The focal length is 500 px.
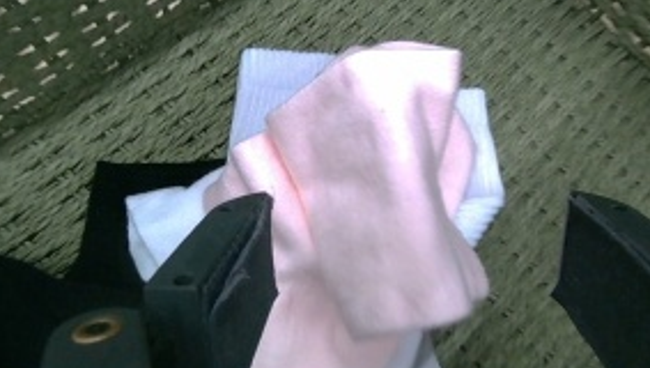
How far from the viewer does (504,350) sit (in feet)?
0.685

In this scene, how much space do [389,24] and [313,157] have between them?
0.436ft

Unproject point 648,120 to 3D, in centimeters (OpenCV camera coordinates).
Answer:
(17.6, -3.5, 25.5)

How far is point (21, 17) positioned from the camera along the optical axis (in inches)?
7.60

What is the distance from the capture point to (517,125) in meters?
0.247

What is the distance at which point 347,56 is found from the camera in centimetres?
14.8

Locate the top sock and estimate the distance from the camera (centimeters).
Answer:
(377, 219), 14.0 centimeters

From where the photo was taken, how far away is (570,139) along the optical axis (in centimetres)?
24.7

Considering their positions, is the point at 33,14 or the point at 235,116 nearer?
the point at 33,14

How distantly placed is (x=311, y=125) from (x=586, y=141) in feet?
0.547

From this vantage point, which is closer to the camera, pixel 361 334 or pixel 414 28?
pixel 361 334

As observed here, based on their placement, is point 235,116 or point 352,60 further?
point 235,116

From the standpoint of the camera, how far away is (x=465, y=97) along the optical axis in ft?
0.778

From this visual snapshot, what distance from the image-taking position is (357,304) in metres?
0.141

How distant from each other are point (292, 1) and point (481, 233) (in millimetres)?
151

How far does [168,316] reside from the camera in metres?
0.069

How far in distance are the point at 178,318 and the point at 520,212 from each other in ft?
0.648

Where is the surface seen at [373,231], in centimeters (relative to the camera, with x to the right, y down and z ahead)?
(1.4, 1.3, 14.0)
